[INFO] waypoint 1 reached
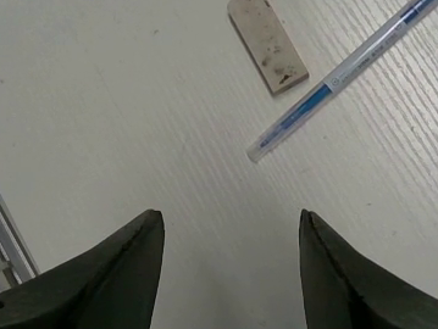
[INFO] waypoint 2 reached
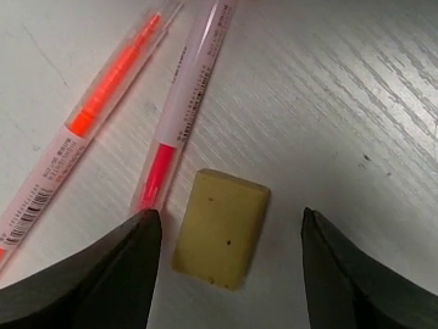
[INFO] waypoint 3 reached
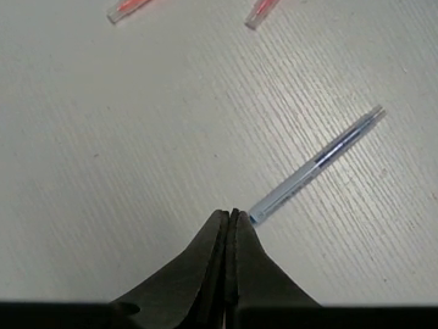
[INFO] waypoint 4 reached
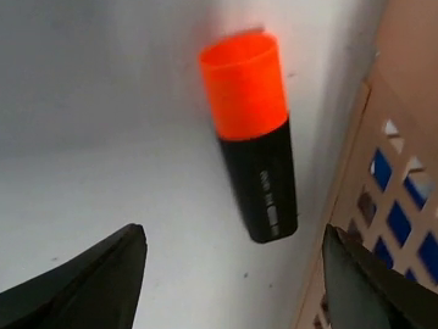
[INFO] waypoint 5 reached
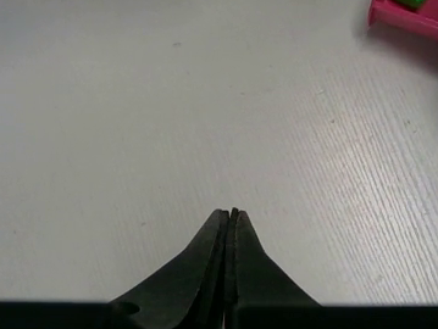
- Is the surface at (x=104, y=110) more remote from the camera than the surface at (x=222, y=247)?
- yep
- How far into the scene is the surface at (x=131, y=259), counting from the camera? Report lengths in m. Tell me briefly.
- Around 0.354m.
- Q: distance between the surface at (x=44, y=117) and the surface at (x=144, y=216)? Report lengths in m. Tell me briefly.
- 0.120m
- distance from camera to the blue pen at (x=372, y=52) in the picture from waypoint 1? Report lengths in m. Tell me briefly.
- Depth: 0.236m.
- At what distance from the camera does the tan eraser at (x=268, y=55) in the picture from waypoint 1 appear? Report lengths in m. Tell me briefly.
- That's 0.243m.
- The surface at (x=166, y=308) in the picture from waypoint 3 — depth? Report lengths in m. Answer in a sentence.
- The camera is 0.076m from the surface at (x=166, y=308) in the picture from waypoint 3.
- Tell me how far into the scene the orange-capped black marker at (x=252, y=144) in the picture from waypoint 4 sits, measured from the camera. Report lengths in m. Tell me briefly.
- It's about 0.176m away.
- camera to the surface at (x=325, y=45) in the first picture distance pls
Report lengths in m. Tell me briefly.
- Approximately 0.245m.
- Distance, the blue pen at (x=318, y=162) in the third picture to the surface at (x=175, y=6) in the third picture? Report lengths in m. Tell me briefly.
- It comes to 0.130m.
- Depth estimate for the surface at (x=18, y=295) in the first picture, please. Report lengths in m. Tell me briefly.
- 0.084m from the camera.
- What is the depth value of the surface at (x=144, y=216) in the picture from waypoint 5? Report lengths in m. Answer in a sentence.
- The surface at (x=144, y=216) in the picture from waypoint 5 sits about 0.360m away.
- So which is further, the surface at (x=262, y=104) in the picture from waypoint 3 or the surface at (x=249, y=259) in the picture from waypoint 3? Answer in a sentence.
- The surface at (x=262, y=104) in the picture from waypoint 3 is farther.
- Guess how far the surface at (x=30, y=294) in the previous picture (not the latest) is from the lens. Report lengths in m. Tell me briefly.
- Depth: 0.085m.
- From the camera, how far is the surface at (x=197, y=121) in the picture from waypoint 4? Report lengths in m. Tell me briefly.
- Roughly 0.184m.
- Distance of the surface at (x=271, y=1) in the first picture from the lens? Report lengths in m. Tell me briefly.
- Somewhere near 0.253m.
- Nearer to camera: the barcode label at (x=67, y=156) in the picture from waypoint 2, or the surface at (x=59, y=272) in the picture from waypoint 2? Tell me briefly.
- Closer: the surface at (x=59, y=272) in the picture from waypoint 2
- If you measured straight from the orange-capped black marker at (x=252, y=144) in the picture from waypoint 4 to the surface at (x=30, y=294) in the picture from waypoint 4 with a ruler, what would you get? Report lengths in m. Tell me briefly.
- Around 0.106m.
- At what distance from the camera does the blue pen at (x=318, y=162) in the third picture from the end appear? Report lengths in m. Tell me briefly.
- That's 0.277m.
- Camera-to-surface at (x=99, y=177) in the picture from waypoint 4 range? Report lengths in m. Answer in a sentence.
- The camera is 0.195m from the surface at (x=99, y=177) in the picture from waypoint 4.
